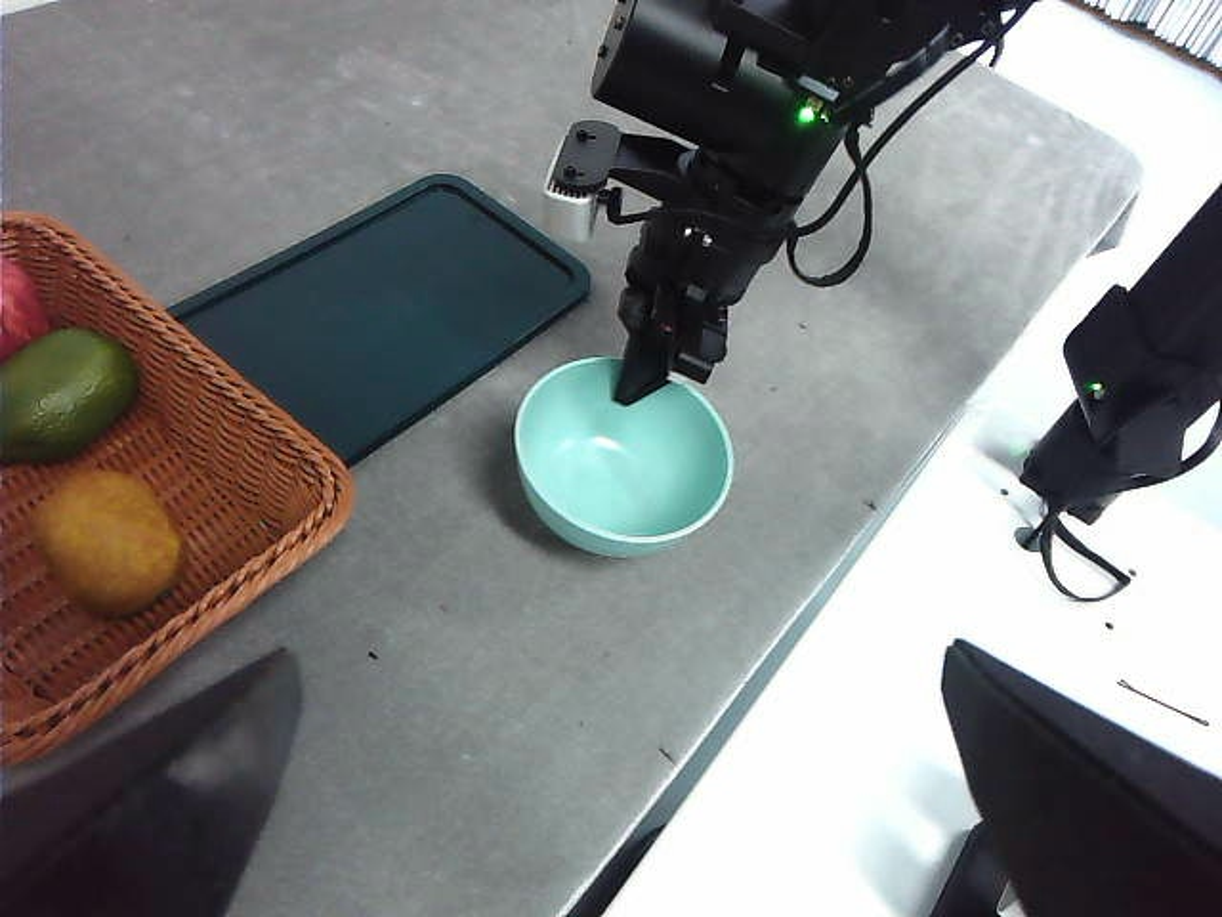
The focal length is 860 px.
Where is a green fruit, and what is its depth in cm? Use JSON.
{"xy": [69, 383], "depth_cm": 44.0}
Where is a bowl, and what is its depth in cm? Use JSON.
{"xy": [621, 478], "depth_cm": 52.1}
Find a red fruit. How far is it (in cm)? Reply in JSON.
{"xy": [23, 319], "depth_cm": 45.3}
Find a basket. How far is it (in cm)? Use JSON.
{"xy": [256, 495], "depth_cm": 46.5}
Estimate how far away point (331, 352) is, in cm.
55.0
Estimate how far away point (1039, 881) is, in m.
0.099
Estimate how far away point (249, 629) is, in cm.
44.0
